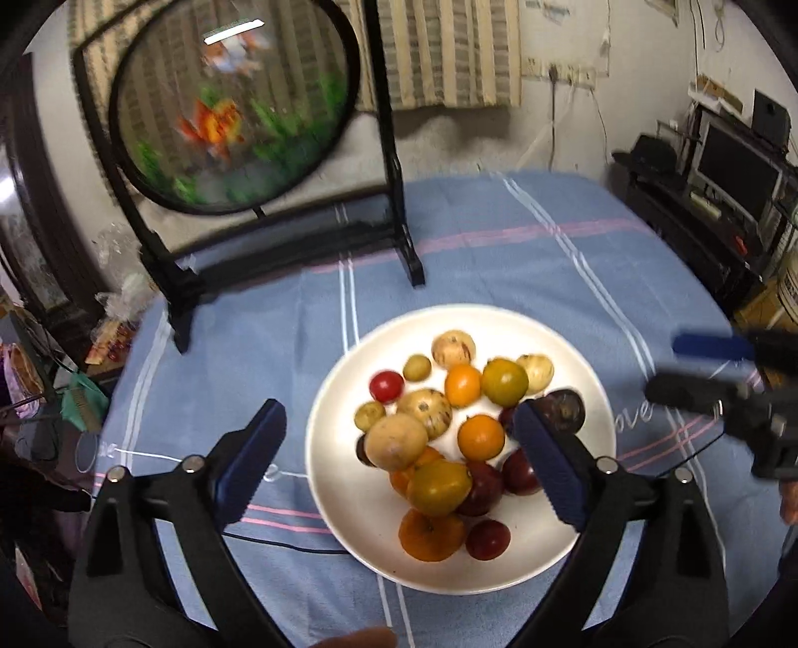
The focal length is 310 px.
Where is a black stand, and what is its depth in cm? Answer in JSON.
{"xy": [184, 289], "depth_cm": 36.5}
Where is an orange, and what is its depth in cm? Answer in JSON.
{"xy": [480, 437], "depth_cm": 20.8}
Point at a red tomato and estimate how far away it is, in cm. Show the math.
Pixel: (386, 386)
Endpoints: (379, 402), (393, 371)
Span in the image = √((393 - 379)² + (402 - 371)²) = 34 px
True span ≈ 2.9 cm
Depth = focal length · true span / span in the image = 310 · 2.9 / 34 = 26.4 cm
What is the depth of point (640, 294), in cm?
30.6
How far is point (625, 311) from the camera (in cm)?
29.5
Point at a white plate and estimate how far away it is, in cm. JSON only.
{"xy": [361, 509], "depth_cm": 20.4}
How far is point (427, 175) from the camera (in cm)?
100.2
